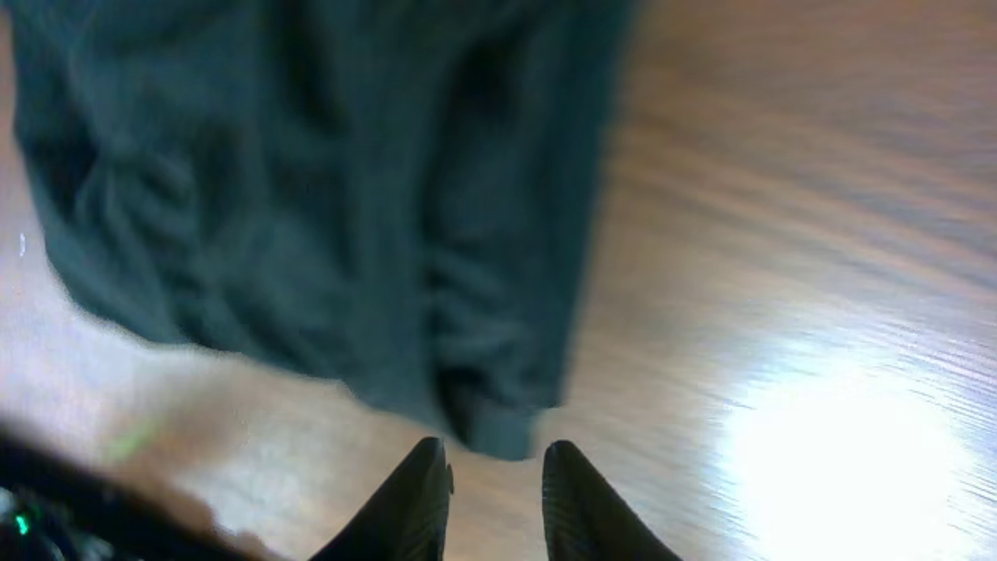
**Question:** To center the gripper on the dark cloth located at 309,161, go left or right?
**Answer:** left

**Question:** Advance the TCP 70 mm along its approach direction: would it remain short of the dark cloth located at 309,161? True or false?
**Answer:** True.

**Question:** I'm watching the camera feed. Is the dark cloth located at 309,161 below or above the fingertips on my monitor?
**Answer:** Above.

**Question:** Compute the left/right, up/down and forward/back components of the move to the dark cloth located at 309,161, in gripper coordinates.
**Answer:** Left by 78 mm; up by 29 mm; forward by 139 mm.

